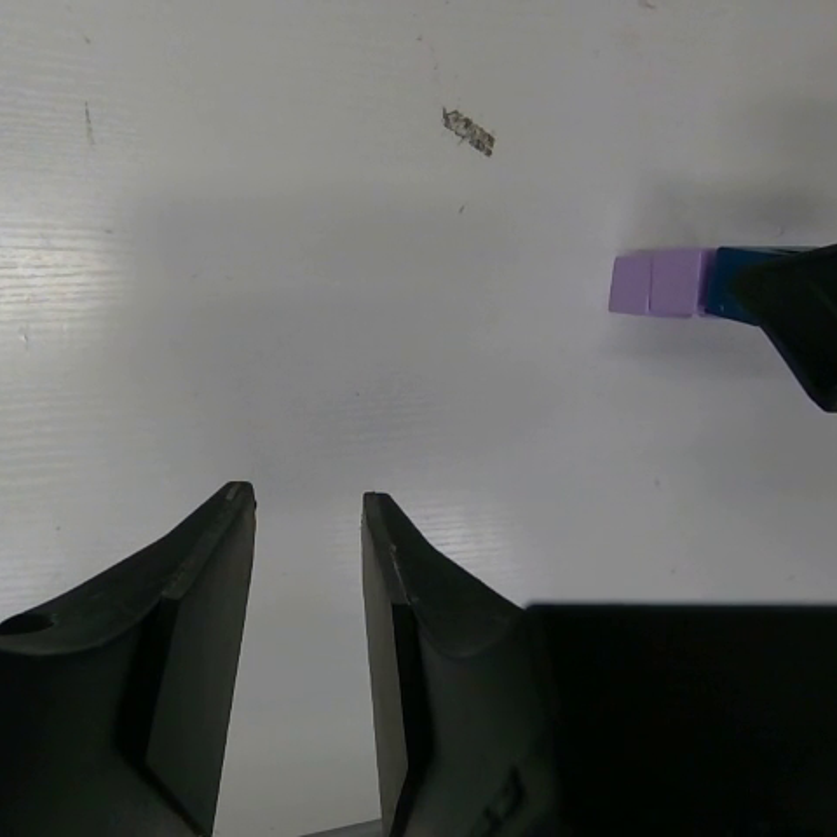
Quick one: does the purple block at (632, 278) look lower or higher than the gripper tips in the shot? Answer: higher
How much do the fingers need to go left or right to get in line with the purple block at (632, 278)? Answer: 16.0 centimeters right
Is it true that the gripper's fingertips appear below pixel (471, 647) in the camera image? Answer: no
